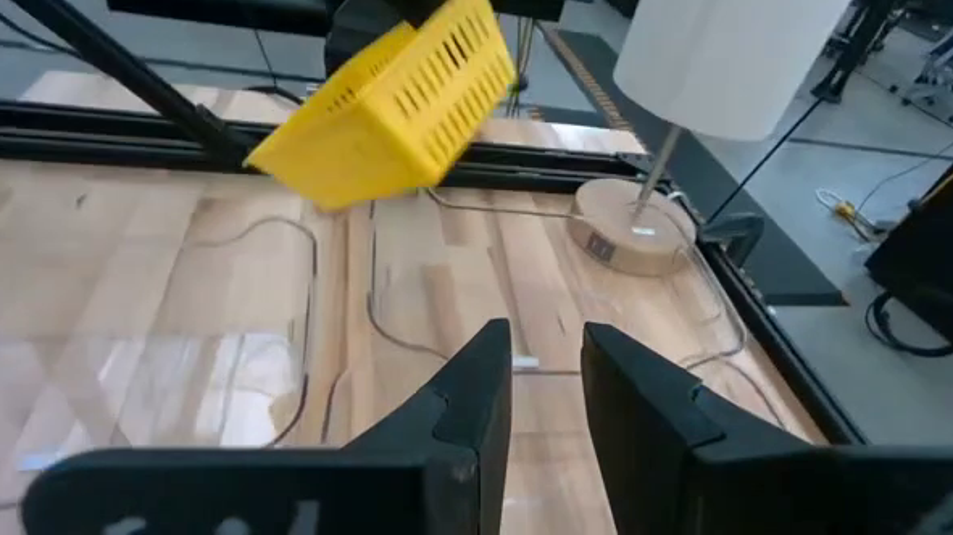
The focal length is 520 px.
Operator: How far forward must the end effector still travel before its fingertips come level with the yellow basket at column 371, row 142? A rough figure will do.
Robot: Approx. 15 centimeters
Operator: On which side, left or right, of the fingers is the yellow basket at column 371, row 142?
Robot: Left
